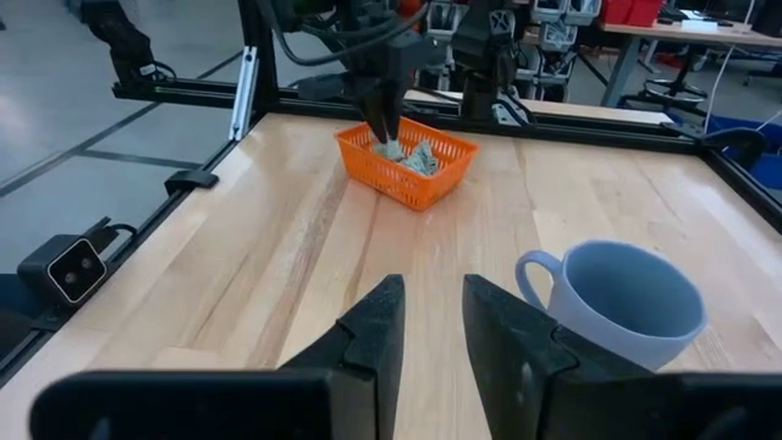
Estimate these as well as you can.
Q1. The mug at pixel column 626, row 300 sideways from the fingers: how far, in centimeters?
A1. 16.2 cm to the right

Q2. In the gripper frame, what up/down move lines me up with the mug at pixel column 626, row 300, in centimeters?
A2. 10.0 cm down

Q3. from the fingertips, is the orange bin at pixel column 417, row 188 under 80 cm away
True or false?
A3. true

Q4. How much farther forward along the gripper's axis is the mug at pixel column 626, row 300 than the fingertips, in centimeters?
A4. 15.8 cm

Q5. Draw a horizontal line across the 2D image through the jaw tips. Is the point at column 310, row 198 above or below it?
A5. above

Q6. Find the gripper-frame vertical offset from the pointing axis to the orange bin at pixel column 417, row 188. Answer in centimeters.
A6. 6.6 cm down

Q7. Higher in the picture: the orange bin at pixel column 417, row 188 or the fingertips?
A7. the orange bin at pixel column 417, row 188

